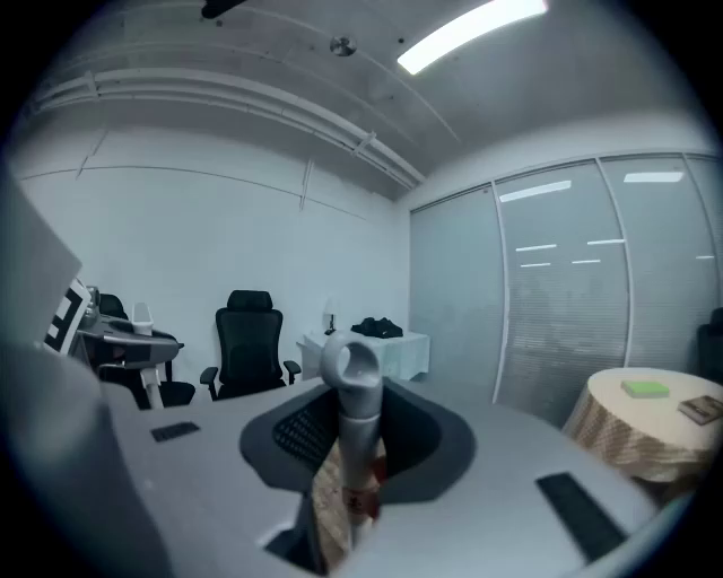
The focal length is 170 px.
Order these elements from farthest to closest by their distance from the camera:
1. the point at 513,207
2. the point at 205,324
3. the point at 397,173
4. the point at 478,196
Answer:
1. the point at 397,173
2. the point at 478,196
3. the point at 513,207
4. the point at 205,324

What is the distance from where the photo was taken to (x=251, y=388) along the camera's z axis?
100.9 cm

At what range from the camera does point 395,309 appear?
2248 millimetres

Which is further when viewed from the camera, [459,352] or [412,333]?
[412,333]

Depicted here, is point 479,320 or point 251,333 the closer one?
point 251,333

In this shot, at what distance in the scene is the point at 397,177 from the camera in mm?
1985

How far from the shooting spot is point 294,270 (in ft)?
5.080

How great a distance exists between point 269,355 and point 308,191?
5.410 feet

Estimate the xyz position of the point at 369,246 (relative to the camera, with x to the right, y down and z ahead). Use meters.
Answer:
(0.097, -0.557, 2.100)

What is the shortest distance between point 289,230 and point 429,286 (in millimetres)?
1626

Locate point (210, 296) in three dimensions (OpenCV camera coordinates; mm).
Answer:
(-1216, 44, 1103)

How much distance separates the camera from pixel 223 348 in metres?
1.023

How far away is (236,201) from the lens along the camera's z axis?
122.0 cm

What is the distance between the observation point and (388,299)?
88.51 inches

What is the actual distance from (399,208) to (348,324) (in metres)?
1.819

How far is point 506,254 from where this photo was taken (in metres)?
1.264

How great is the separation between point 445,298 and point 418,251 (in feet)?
2.300

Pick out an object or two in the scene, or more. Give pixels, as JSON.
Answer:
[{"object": "broom handle", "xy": [351, 418]}]
